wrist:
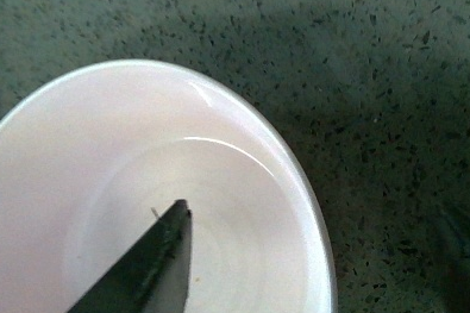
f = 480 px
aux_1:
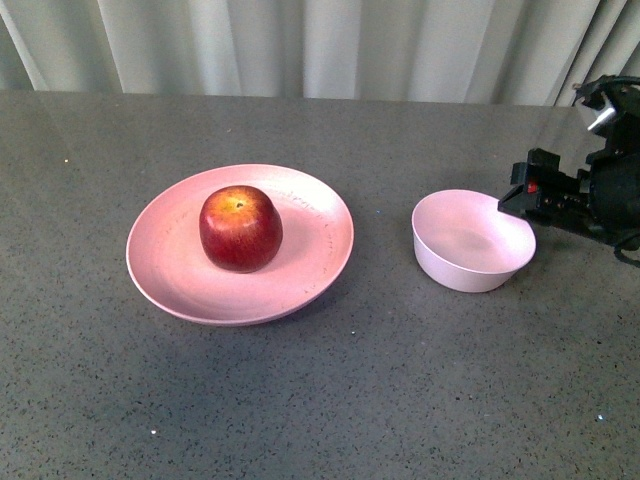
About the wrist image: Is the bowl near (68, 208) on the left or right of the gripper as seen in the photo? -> Left.
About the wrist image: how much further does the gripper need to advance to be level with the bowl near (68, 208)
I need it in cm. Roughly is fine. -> 5 centimeters.
